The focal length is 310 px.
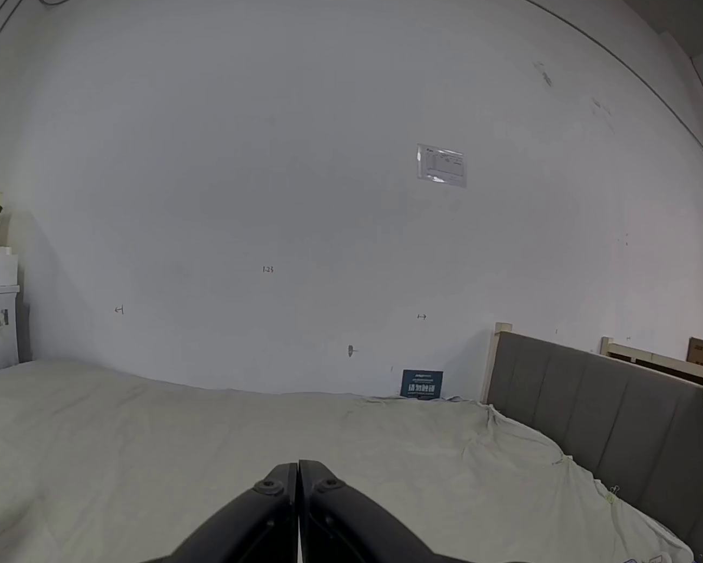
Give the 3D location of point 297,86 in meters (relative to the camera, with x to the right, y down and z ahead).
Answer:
(-0.200, -0.860, 1.175)

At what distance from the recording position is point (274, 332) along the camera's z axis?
1.129m

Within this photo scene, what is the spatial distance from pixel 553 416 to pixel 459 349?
0.532m

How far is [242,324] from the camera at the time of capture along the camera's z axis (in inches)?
43.85

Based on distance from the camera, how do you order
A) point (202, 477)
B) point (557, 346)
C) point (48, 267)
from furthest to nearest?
point (48, 267)
point (557, 346)
point (202, 477)

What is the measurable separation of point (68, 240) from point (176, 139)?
2.266 feet

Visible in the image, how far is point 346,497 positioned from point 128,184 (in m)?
1.463

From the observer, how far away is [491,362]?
116.0cm

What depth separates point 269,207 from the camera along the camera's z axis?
3.761 feet

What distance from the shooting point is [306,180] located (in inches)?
46.02

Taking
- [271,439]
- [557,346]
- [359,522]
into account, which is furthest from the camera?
[557,346]

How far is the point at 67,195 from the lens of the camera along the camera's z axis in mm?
1015

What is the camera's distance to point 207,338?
1091 millimetres

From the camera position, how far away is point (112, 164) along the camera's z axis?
1055 millimetres

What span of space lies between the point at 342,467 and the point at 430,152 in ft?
3.980

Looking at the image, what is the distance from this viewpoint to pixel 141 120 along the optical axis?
3.536ft

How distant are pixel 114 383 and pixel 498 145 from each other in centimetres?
191.2

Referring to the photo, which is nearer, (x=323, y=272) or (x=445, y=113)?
(x=323, y=272)

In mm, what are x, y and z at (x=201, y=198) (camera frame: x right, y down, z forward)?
(-580, -349, 1111)

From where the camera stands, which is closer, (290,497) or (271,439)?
(290,497)

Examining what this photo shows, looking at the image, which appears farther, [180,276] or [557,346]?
[180,276]

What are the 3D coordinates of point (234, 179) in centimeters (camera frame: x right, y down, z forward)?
(-44.8, -41.9, 113.1)

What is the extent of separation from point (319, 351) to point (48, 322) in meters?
1.339
